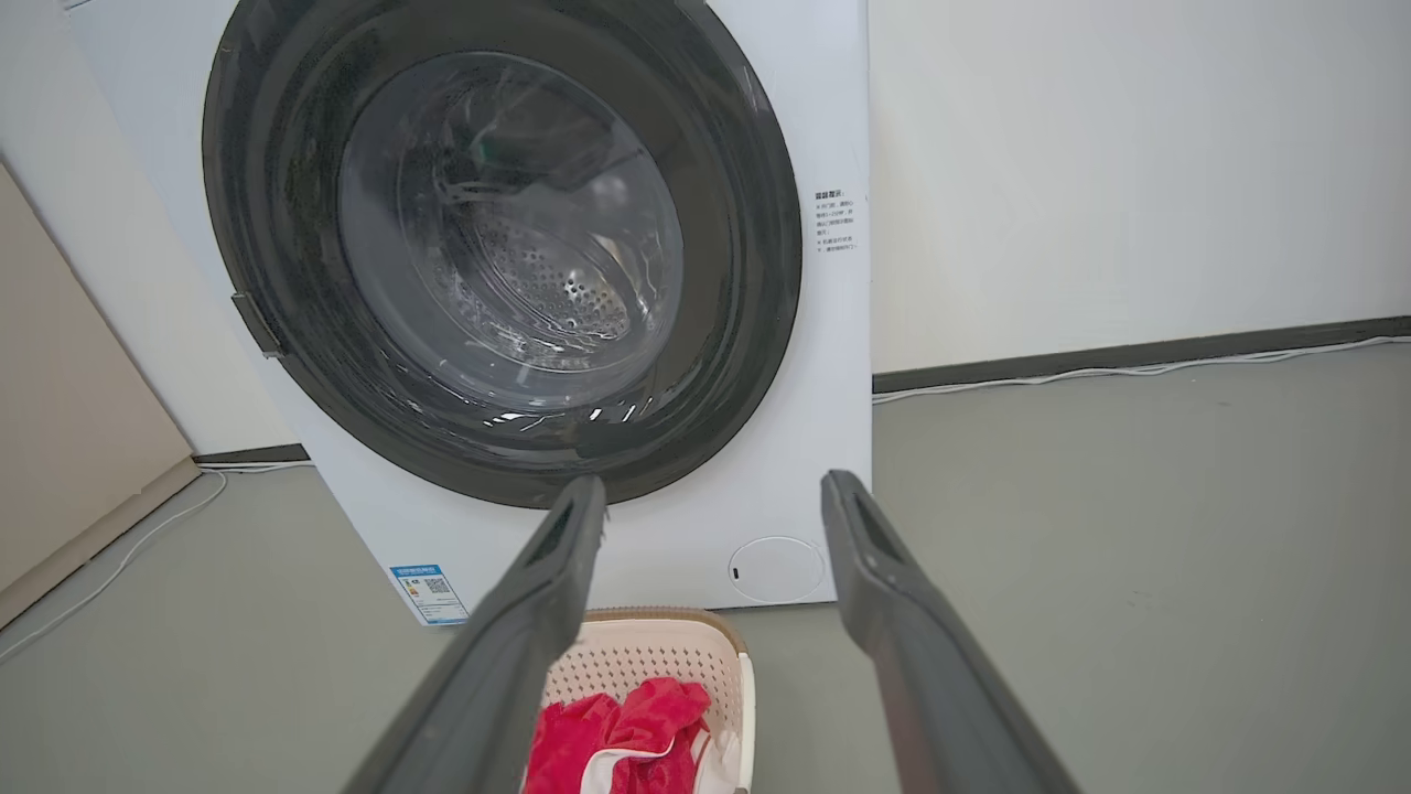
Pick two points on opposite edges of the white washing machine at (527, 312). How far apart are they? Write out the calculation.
Physical span: about 56.6 cm
Endpoints: (227, 312), (868, 312)
Span in pixels = 868 - 227 = 641 px
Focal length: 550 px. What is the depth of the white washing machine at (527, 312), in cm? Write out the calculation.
Distance from the camera = focal length * physical span / span in pixels = 550 * 56.6 / 641 = 48.6 cm
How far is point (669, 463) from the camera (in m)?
0.518
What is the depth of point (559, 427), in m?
0.526
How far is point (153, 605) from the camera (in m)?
0.913
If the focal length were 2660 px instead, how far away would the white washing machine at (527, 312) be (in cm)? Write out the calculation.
Distance from the camera = focal length * physical span / span in pixels = 2660 * 56.6 / 641 = 234.9 cm
